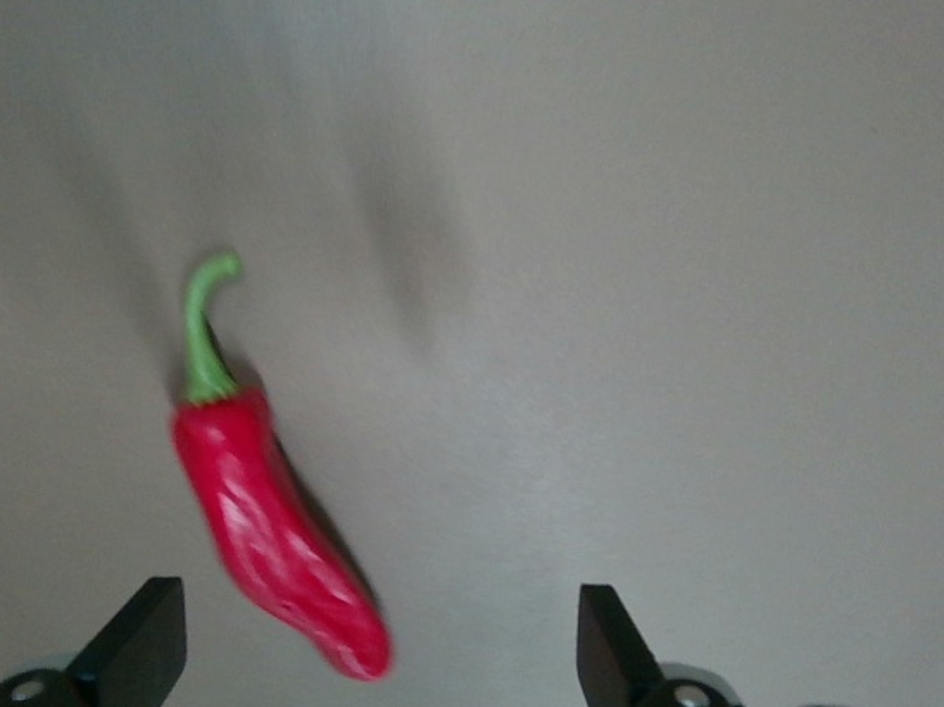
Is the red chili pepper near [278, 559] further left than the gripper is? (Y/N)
Y.
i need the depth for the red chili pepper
I'd estimate 22.5 cm.
